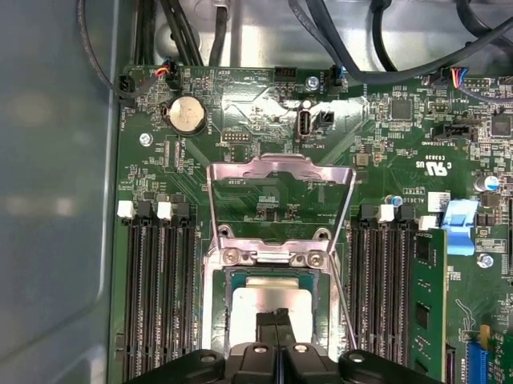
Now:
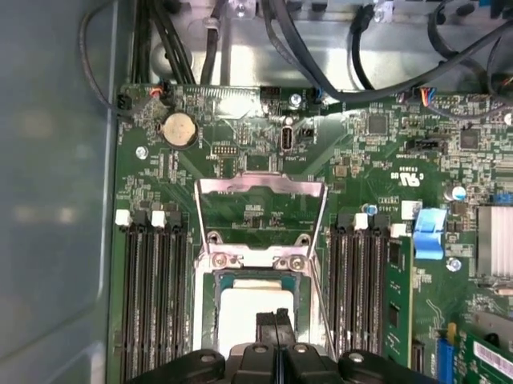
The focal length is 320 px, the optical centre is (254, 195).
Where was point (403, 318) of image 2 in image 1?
[435, 320]
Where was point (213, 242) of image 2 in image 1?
[224, 236]
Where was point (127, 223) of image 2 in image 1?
[130, 215]
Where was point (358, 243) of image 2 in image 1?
[382, 238]
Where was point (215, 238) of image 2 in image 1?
[225, 232]
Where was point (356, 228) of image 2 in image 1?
[381, 220]
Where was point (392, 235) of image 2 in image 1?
[420, 228]
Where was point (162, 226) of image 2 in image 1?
[168, 218]
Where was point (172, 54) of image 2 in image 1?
[179, 35]
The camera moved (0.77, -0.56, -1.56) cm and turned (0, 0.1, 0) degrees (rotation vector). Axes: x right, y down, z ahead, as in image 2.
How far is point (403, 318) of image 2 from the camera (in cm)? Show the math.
Match in image 1: (435, 320)
Lens distortion: small
With the camera's turn undone = (435, 320) rotated by (0, -0.1, 0) degrees = (434, 320)
Shift in x = 434 − 403 = 31 px
Pixels from centre = 434 − 254 = 180 px
Depth = (focal length × move right − pixels from centre × move ahead) / shift = (320 × 0.77 − 180 × (-1.56)) / 31 = (246.4 − (-280.8)) / 31 = 527.2 / 31 = 17.0 cm
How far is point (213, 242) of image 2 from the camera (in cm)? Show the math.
Match in image 1: (224, 236)
Lens distortion: small
With the camera's turn undone = (224, 236) rotated by (0, -0.1, 0) degrees = (223, 236)
Shift in x = 223 − 213 = 10 px
Pixels from centre = 223 − 254 = -31 px
Depth = (focal length × move right − pixels from centre × move ahead) / shift = (320 × 0.77 − (-31) × (-1.56)) / 10 = (246.4 − 48.36) / 10 = 198.04 / 10 = 19.8 cm
